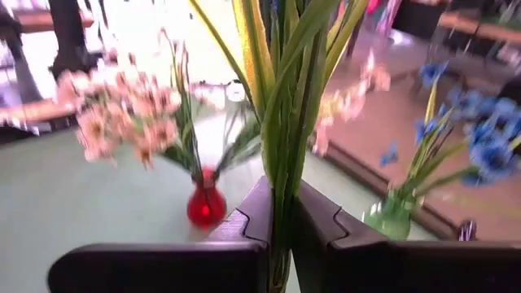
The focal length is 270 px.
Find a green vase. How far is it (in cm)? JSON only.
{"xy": [387, 215], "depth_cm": 40.0}
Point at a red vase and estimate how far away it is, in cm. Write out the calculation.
Location: (207, 203)
Edges: (193, 194), (226, 205)
Size in the image = √((226 - 193)² + (205 - 194)²) = 35 px
Actual size ≈ 5.8 cm
Depth = focal length · actual size / size in the image = 270 · 5.8 / 35 = 44.7 cm
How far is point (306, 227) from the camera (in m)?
0.073
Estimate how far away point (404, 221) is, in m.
0.385
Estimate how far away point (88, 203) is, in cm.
48.3
